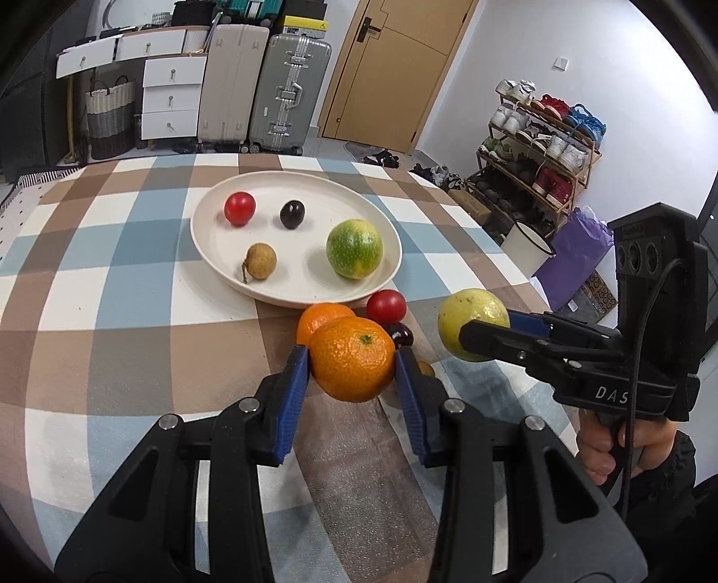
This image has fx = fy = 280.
Is the brown longan at <260, 261> or is the point at <440, 453> the farther one from the camera?
Answer:
The brown longan at <260, 261>
Is the dark plum-like fruit at <293, 214> or is the shoe rack at <539, 148> the farther one from the camera?
Answer:
The shoe rack
Is the orange mandarin at <355, 359> or is the red tomato at <240, 209> the farther one from the camera?
Answer:
The red tomato
Is the point at <153, 349> or is the white plate at <305, 274> the farther one from the camera?
Answer:
The white plate at <305, 274>
Is the point at <207, 93> or is the green citrus at <355, 249> the farther one from the camera?
Answer:
The point at <207, 93>
Is the point at <496, 217> or is the point at <408, 163> the farther one from the camera?
Answer:
The point at <408, 163>
hey which is further back, the point at <531, 346> or the point at <313, 142>
Answer:
The point at <313, 142>
